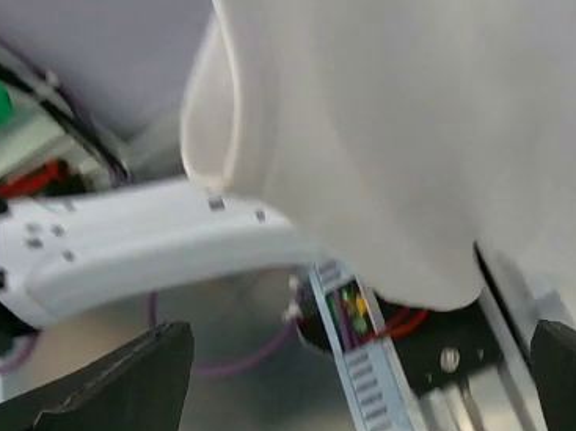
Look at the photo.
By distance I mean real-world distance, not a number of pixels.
est. distance point <143, 361> to point <107, 398>:
1.7 centimetres.
point <468, 383>–point <93, 119> distance:
48.2 centimetres.
point <143, 361>-point <468, 383> closer to camera:
Point <143, 361>.
point <16, 166> to point <30, 91> dist:
19.8 centimetres.
point <30, 91> farther than point <306, 386> by:
15.1 centimetres.
point <93, 119> distance from viewpoint:
68.9 centimetres.
point <107, 398> camera depth:
10.7 centimetres.
point <16, 166> depth value:
79.1 centimetres.
